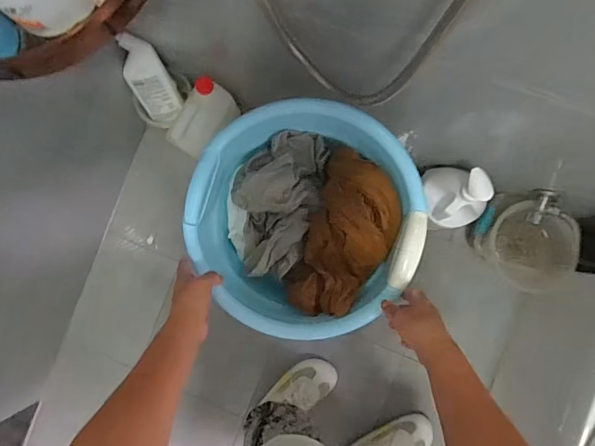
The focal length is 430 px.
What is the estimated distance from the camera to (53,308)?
981 mm

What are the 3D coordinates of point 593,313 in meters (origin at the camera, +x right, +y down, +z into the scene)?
(0.558, 0.173, 0.862)

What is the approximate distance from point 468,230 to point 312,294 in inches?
22.00

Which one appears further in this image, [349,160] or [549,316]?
[549,316]

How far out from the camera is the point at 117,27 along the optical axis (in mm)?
536

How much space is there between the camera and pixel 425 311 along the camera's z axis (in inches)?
21.25

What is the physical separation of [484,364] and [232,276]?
73.4 cm

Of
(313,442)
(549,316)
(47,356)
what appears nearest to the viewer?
(313,442)

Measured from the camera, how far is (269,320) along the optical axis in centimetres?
63.3

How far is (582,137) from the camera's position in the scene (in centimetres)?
84.2

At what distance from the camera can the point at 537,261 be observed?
92.6 cm

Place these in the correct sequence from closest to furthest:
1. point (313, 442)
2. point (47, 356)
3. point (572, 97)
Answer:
1. point (313, 442)
2. point (572, 97)
3. point (47, 356)

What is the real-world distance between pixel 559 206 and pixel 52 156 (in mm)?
992

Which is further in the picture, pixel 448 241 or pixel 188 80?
pixel 448 241

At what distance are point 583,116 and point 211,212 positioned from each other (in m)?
0.697

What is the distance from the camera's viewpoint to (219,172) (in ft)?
2.202

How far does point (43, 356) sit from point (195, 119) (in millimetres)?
692

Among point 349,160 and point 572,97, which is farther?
point 572,97

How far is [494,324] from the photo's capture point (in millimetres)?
1088

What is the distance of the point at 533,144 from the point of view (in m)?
0.890

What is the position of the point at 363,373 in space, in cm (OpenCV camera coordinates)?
(15.7, 37.2, 107.3)

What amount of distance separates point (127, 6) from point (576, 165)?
82.3cm

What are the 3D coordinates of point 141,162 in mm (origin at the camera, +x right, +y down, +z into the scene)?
(-408, -155, 1093)
